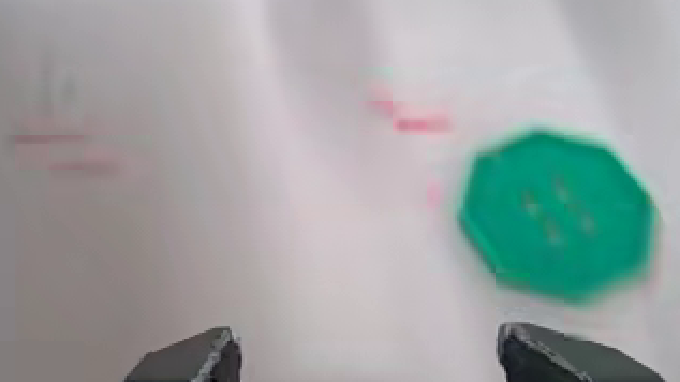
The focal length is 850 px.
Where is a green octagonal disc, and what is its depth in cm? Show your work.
Position in the image: (558, 219)
Opposite edges: (467, 193), (652, 239)
Size in pixels = sqrt((652 - 467)^2 + (239 - 193)^2) = 191 px
Physical size: about 4.7 cm
Distance = focal length * physical size / size in pixels = 850 * 4.7 / 191 = 20.9 cm
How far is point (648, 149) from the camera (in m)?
0.227
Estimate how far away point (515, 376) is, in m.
0.096
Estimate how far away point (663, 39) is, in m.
0.245
